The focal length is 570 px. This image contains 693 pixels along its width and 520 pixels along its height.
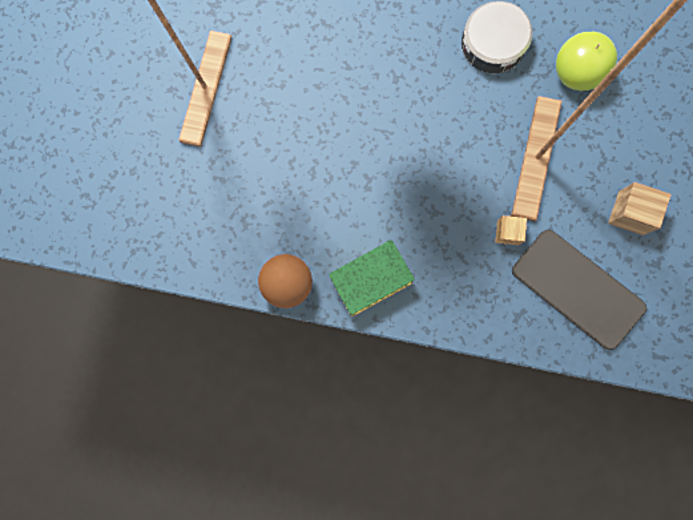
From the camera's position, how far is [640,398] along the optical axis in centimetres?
148.8

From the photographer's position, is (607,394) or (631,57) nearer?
(631,57)

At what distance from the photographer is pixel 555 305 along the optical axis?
71.4cm

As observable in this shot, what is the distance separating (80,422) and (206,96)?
3.731 feet

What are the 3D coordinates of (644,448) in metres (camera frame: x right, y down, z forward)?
(0.748, 0.476, 1.469)

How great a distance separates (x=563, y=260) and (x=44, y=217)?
2.233 feet

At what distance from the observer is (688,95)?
75.7 cm

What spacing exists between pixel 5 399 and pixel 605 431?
1599 millimetres

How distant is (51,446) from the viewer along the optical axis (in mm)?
1513

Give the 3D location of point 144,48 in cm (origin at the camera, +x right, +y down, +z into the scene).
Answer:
(-28.2, -29.5, 79.3)

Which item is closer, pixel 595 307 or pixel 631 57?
pixel 631 57

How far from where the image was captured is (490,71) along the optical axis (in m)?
0.760

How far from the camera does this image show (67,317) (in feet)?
5.135

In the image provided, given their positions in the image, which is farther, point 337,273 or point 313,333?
point 313,333

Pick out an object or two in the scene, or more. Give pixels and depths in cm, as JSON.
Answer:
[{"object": "cube", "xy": [639, 209], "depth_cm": 69.3}, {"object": "sponge", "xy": [371, 277], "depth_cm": 69.9}, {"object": "ball", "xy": [285, 281], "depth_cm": 67.1}, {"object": "can", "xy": [496, 36], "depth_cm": 74.1}]

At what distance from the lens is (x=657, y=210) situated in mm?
692

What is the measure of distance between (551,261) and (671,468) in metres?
1.060

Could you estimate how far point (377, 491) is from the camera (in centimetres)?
147.2
